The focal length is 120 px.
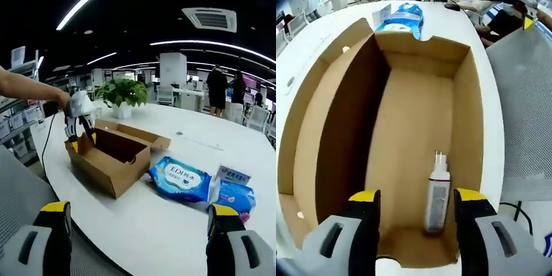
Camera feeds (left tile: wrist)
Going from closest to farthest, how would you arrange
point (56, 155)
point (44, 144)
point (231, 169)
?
point (231, 169) < point (56, 155) < point (44, 144)

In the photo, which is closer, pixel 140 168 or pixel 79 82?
pixel 140 168

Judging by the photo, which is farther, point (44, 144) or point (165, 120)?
point (165, 120)

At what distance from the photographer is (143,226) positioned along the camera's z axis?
21.6 cm

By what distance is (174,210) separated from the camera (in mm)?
247

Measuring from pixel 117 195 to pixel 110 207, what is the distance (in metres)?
0.039

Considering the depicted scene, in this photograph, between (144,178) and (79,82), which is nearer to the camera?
(144,178)

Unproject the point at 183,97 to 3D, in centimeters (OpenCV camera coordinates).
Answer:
(120.3, -112.5, 298.3)

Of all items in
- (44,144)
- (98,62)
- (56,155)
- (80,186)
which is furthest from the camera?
(98,62)

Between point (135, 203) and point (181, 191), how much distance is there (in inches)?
4.83

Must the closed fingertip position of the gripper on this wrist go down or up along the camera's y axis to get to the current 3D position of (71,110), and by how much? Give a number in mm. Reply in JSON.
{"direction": "up", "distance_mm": 149}

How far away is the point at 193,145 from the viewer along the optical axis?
51.5cm

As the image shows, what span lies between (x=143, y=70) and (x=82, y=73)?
126.93 inches

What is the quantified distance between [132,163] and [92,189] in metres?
0.150

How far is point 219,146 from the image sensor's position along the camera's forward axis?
49.9cm

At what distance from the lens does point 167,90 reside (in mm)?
3213

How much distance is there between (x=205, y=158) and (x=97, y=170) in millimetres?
395

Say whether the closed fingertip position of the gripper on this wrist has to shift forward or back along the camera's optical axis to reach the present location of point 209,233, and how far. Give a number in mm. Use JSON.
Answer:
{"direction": "back", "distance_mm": 63}

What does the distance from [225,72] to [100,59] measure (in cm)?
627.4

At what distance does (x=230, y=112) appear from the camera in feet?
6.941

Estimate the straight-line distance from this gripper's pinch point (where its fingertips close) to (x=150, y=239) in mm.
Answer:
158

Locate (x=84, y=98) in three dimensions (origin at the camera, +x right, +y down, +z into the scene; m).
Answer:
(-0.154, -0.116, 0.313)

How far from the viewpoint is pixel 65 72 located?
4.888 m

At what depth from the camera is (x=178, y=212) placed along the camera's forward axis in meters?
0.241

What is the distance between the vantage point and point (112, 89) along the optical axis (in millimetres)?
695

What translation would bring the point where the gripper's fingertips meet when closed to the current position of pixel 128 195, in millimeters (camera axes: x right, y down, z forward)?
(-39, 89, 176)

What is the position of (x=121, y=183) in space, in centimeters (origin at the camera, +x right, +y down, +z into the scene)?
(-4.1, 11.4, 28.6)
